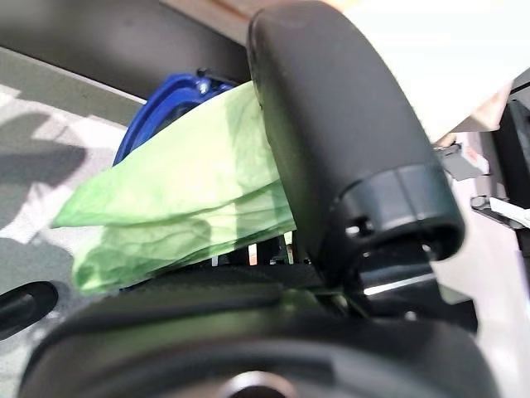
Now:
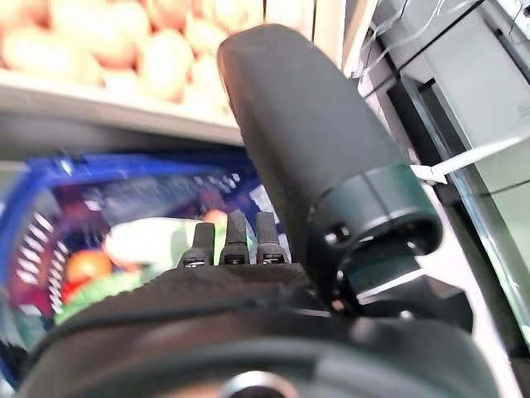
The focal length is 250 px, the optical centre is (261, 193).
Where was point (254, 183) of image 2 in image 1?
hidden
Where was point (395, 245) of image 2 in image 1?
on the gripper
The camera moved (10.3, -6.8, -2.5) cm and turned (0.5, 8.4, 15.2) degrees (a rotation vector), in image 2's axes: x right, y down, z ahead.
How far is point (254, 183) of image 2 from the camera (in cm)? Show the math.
In image 1: hidden, so can't triangulate
Estimated depth ≈ 53.2 cm
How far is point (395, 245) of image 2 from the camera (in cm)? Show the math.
In image 1: it moves with the camera, so can't triangulate
Estimated depth ≈ 5.6 cm
